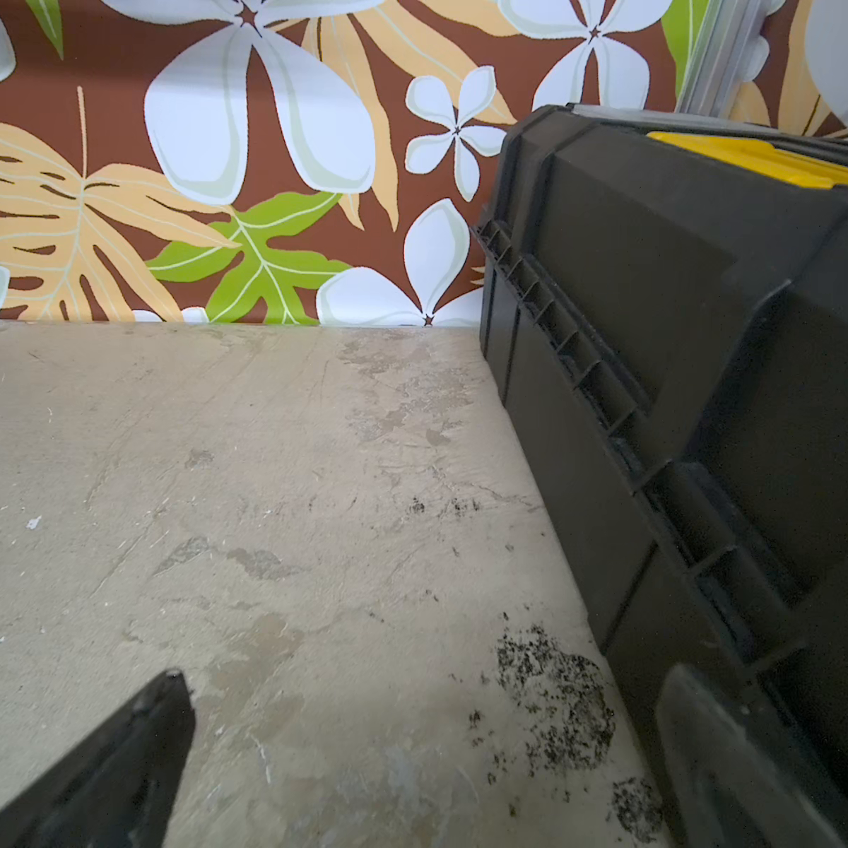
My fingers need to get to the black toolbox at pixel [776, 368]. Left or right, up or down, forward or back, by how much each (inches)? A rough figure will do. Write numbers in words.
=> right four inches, up two inches, forward two inches
